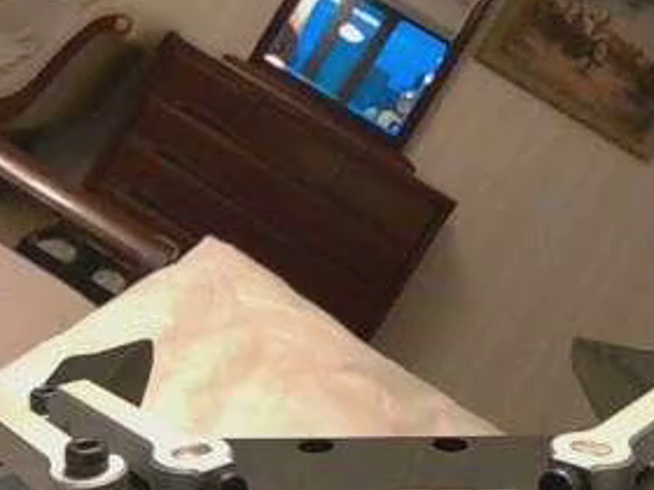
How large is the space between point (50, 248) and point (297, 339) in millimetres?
1728

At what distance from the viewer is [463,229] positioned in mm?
3612

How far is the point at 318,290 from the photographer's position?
3169 mm

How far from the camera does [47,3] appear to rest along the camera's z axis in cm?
338.0

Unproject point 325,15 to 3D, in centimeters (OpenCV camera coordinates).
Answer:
(-0.3, -88.0, 346.4)

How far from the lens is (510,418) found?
3.712 m

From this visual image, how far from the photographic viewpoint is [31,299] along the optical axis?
59.39 inches

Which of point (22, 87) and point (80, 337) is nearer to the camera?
point (80, 337)

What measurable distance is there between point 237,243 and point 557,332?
4.426ft

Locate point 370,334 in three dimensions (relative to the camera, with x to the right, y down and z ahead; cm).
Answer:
(14.8, 30.0, 318.9)

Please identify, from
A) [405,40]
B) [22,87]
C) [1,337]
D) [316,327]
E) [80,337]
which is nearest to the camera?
[80,337]

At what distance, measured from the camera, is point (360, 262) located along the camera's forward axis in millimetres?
3144

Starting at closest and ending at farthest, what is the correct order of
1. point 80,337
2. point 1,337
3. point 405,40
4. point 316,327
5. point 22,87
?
point 80,337
point 1,337
point 316,327
point 22,87
point 405,40

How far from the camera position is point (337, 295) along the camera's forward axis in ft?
10.391

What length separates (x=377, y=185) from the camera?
3.101m

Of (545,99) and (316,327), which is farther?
(545,99)

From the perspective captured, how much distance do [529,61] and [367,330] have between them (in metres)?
1.216

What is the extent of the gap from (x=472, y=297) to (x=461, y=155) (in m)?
0.559

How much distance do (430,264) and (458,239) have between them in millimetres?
148

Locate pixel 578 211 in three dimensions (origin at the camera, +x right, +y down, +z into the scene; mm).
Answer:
(973, -135, 3590)

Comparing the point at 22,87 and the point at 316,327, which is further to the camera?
the point at 22,87

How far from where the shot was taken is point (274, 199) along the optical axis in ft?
10.236

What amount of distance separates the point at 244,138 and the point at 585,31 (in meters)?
1.399
